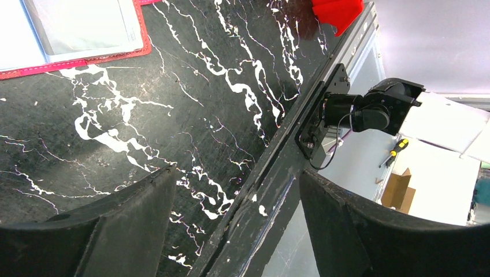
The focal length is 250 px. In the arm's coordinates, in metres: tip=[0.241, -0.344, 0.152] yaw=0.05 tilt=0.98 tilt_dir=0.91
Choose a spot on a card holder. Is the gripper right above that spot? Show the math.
Card holder: at (46, 67)
Spot straight below the gripper: (140, 139)
Gap right in the image ≈ -0.068 m
Gap up in the image ≈ 0.064 m
Image right, in the arm's axes = (cos(yaw), sin(yaw)) = (cos(0.05), sin(0.05)) = (0.999, 0.050)
Image up, in the arm's axes = (-sin(yaw), cos(yaw)) = (-0.050, 0.999)
Move = gap right × image right + gap up × image up = -0.068 × (0.999, 0.050) + 0.064 × (-0.050, 0.999) = (-0.071, 0.061) m
Goal = tip + move = (0.241, -0.344) + (-0.071, 0.061) = (0.170, -0.283) m
Distance to move = √((-0.071)² + 0.061²) = 0.094 m
Lined up (within 0.02 m)? 0.094 ≥ 0.02, so no
